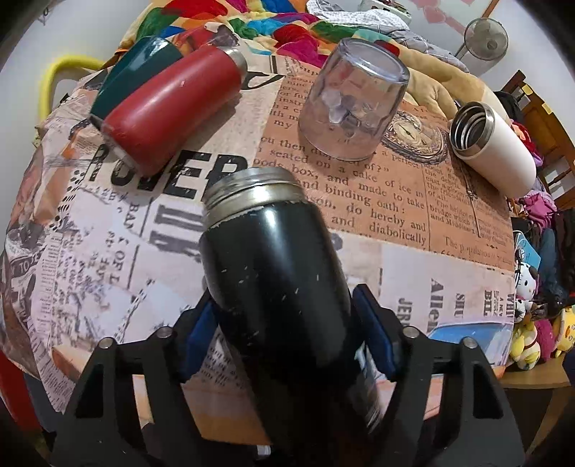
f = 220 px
Q1. Between the surface at (372, 99) and the surface at (450, 237), which is at greater depth?
(a) the surface at (372, 99)
(b) the surface at (450, 237)
A1. b

Q2. Is it the surface at (189, 321) or the surface at (160, 253) that's farther from the camera?
(a) the surface at (189, 321)
(b) the surface at (160, 253)
A2. b

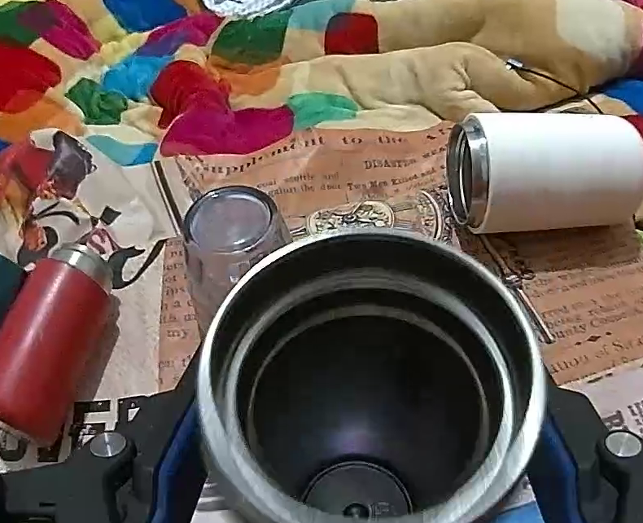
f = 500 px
Q3. Between the surface at (474, 325) and the surface at (170, 308), which is at greater depth?
(a) the surface at (170, 308)
(b) the surface at (474, 325)
A3. a

Q4. Is it the surface at (607, 287) or the surface at (312, 160) that's farther from the camera?
(a) the surface at (312, 160)
(b) the surface at (607, 287)
A4. a

